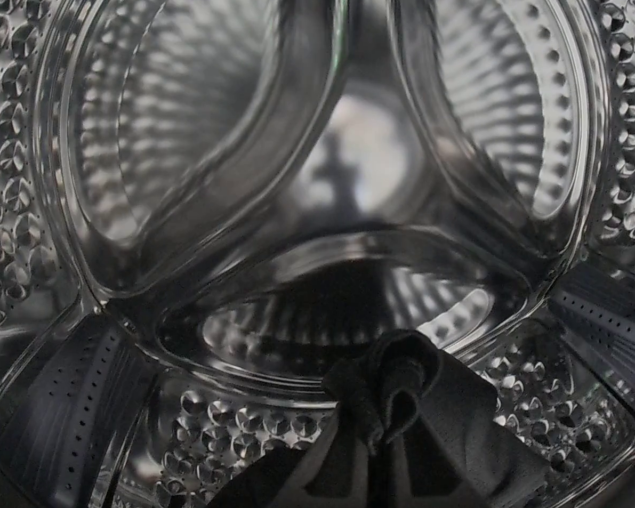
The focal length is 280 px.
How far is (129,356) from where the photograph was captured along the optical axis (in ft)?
0.69

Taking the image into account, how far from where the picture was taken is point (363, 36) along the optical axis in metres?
0.13

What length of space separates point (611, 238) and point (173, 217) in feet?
1.28

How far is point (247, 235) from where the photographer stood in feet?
0.63

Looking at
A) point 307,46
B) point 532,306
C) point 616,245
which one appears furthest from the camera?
point 532,306

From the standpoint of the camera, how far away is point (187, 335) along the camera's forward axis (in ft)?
0.80

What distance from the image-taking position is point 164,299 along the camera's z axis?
224 mm

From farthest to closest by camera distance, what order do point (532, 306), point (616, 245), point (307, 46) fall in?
point (532, 306) > point (616, 245) > point (307, 46)

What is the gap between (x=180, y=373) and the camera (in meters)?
0.25

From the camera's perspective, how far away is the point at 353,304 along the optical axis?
24.1 cm

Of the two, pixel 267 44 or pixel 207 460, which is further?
pixel 207 460

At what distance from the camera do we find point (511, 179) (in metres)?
0.19

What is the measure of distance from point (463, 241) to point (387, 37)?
0.16m

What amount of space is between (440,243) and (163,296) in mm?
230

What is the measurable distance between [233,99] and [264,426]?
0.922 feet

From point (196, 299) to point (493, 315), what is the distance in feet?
0.97

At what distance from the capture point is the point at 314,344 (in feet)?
0.89

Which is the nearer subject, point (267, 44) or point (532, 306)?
point (267, 44)

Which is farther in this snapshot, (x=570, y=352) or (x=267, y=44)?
(x=570, y=352)

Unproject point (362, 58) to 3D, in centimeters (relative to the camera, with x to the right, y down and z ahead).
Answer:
(2.2, -11.2, 13.7)

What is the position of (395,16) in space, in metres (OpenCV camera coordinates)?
(0.040, -0.140, 0.126)

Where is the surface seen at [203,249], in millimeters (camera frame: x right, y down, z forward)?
(-83, -3, 200)
